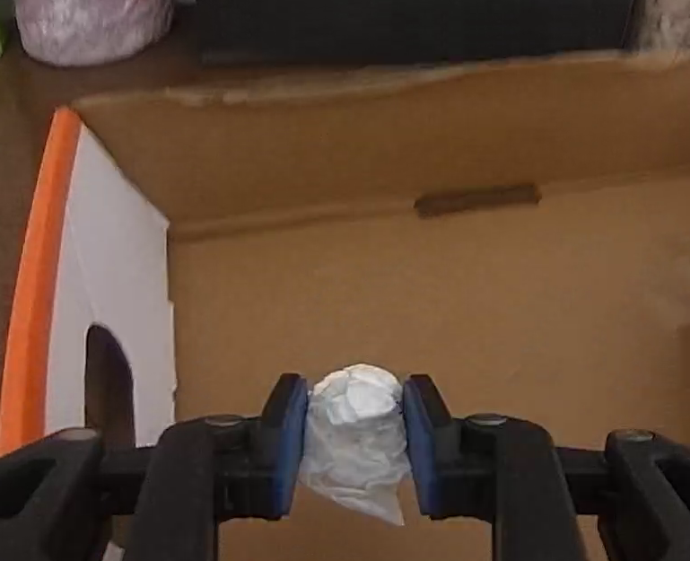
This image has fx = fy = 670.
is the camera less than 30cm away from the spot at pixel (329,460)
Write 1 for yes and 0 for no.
1
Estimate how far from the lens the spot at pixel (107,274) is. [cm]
20.1cm
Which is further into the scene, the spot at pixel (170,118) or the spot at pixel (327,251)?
the spot at pixel (327,251)
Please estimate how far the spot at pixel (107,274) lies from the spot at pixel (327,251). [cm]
9.5cm
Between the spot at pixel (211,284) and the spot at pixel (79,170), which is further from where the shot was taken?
the spot at pixel (211,284)
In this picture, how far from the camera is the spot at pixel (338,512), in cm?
19.8cm
